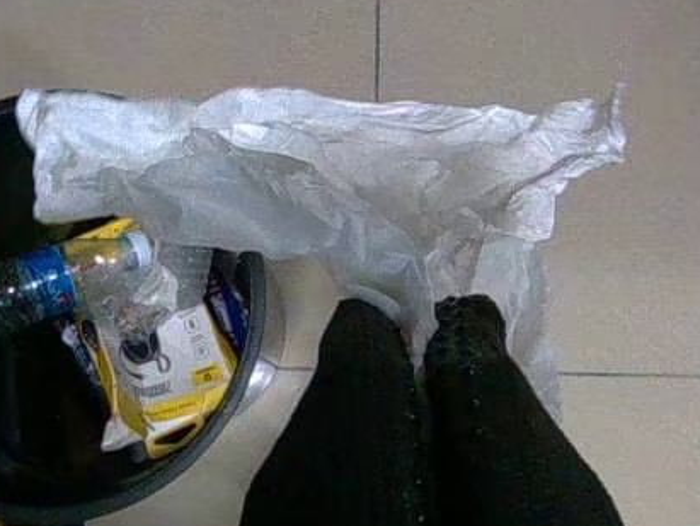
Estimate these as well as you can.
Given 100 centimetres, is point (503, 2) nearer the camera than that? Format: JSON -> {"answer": true}
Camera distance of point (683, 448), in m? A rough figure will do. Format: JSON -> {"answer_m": 0.61}
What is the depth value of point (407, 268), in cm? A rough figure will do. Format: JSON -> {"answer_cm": 9}
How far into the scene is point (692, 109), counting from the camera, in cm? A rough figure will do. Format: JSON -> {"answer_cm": 66}
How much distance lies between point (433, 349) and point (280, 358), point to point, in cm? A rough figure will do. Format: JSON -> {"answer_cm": 56}
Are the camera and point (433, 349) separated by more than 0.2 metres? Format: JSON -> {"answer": false}
